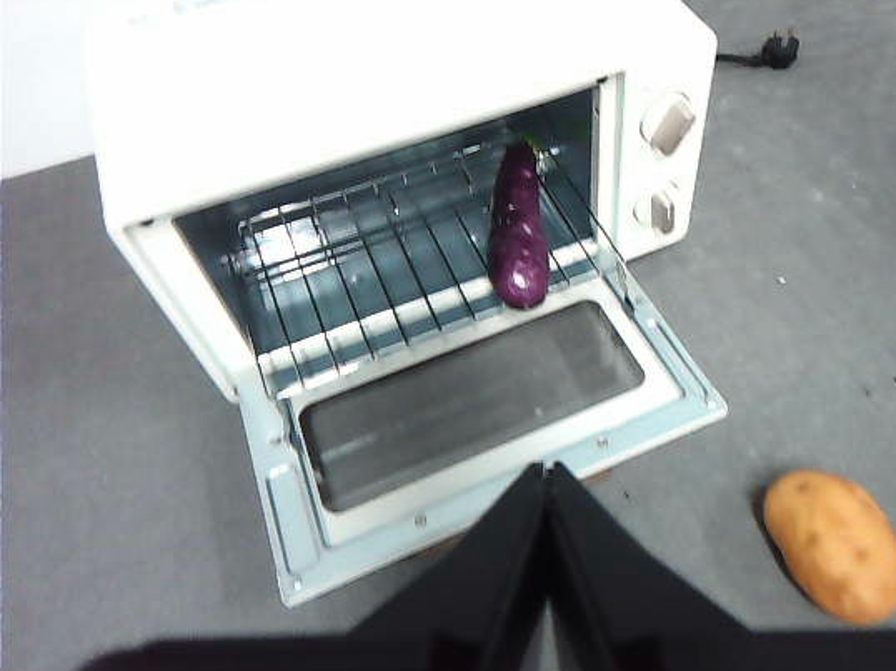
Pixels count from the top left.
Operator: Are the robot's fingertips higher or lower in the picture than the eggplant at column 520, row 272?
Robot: Lower.
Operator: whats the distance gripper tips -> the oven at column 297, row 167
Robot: Approximately 13.2 inches.
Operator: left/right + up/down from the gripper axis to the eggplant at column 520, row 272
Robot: Left by 0.7 inches and down by 2.4 inches.
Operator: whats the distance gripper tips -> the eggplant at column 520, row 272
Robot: Approximately 14.5 inches.
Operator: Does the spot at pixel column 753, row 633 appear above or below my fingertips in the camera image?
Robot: Below.
